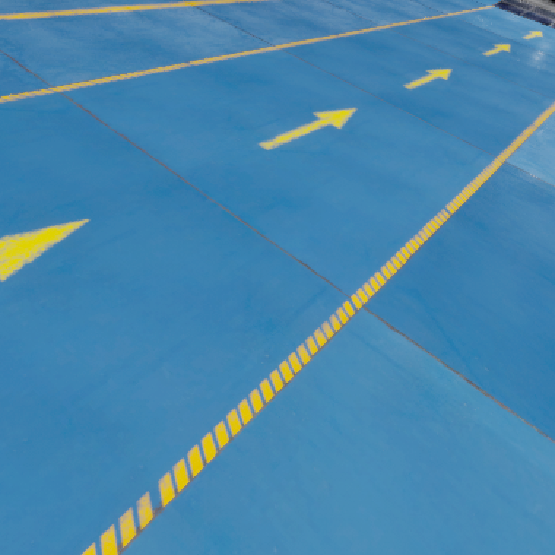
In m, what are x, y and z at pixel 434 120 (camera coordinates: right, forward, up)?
(2.26, 6.79, 2.30)

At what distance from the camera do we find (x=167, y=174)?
4.21 meters

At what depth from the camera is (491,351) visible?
11.9 ft

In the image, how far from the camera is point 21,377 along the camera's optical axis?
2525mm

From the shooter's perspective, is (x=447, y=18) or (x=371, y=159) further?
(x=447, y=18)

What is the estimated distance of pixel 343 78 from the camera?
719cm

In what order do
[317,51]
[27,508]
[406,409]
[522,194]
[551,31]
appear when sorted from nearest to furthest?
[27,508] < [406,409] < [522,194] < [317,51] < [551,31]

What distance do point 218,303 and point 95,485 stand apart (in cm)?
138

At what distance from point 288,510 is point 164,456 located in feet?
2.24

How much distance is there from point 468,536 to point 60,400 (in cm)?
227

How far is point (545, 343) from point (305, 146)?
304 centimetres

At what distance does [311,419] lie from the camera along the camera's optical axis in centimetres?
282

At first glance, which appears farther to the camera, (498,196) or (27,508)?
(498,196)

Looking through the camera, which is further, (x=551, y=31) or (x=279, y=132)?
(x=551, y=31)

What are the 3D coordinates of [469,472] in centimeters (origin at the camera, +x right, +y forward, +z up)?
(111, 285, -112)

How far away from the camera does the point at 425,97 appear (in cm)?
744

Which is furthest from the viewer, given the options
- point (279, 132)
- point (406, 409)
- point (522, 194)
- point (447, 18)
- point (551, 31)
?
point (551, 31)

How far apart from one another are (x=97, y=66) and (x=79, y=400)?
4502 millimetres

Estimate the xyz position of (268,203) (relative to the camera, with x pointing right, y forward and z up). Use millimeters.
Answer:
(-96, 4274, 690)

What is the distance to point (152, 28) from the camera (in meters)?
6.80

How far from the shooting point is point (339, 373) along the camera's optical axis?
3.11 metres

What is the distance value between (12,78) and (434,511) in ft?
17.9

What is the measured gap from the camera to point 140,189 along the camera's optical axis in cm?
396
